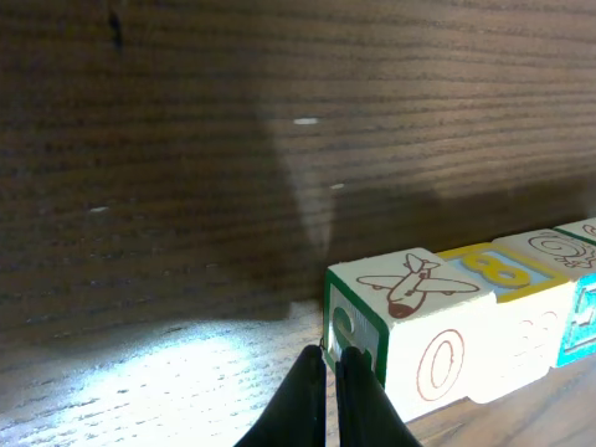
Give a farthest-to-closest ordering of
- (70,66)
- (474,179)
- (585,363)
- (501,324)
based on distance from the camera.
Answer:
1. (585,363)
2. (474,179)
3. (501,324)
4. (70,66)

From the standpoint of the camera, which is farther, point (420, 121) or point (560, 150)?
point (560, 150)

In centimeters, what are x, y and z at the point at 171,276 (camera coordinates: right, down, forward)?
(-2.7, 1.1, 8.9)

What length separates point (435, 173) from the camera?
0.363 ft

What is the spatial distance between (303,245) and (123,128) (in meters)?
0.047

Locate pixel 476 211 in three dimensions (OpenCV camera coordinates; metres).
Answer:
(0.056, -0.004, 0.123)

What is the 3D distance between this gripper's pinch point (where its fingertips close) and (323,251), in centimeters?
2.8

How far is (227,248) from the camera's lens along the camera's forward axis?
0.092 metres

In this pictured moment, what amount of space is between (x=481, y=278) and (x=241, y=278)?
6.3cm

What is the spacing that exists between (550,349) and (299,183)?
0.270 ft

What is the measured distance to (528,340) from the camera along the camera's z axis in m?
0.099

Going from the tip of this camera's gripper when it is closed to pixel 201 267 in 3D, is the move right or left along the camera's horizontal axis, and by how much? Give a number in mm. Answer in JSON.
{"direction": "left", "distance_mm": 28}

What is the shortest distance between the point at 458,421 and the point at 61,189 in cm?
16.7

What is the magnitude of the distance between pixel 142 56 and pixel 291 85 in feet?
0.095

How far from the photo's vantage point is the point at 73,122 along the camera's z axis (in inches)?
2.85

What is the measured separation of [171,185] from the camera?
83 millimetres

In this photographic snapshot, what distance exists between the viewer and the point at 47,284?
8.0cm

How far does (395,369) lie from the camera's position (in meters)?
0.082

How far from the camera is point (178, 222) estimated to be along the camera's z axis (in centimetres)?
8.6

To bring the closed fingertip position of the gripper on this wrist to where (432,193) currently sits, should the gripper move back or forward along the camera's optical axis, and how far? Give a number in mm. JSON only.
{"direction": "forward", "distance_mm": 18}

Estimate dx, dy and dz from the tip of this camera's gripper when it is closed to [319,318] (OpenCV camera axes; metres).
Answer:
(-0.001, -0.008, 0.016)

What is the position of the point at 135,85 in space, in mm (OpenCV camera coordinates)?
(-29, -25, 74)

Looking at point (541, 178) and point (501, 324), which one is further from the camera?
point (541, 178)

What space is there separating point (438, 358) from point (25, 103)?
0.091 m

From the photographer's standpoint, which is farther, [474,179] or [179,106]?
[474,179]

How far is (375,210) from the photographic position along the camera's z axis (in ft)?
0.348

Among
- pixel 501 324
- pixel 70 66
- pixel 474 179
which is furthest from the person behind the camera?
pixel 474 179
